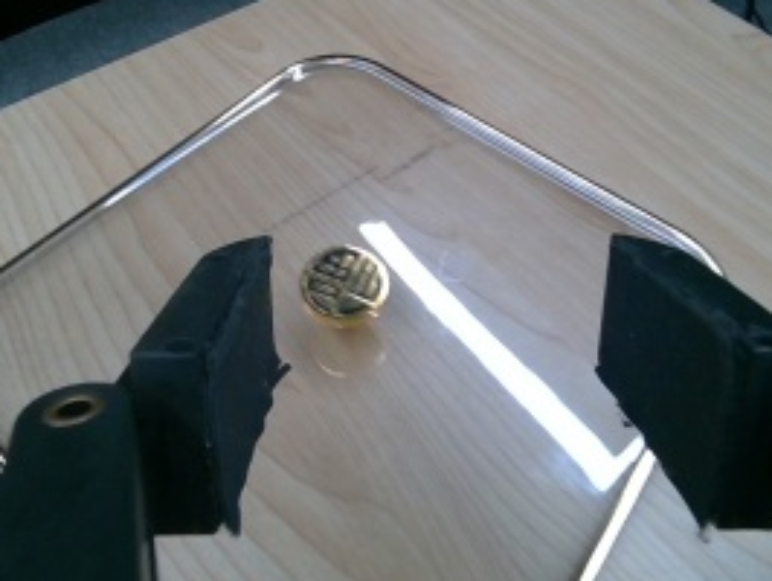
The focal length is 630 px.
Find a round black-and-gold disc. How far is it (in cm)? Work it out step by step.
Position in the image: (346, 277)
Endpoints: (322, 320), (364, 250)
Apparent span = √((364 - 322)² + (320 - 250)²) = 82 px
True span ≈ 3.2 cm
Depth = focal length × true span / apparent span = 630 × 3.2 / 82 = 24.6 cm
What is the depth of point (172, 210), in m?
0.290
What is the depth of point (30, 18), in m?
1.279
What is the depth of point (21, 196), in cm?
29.5
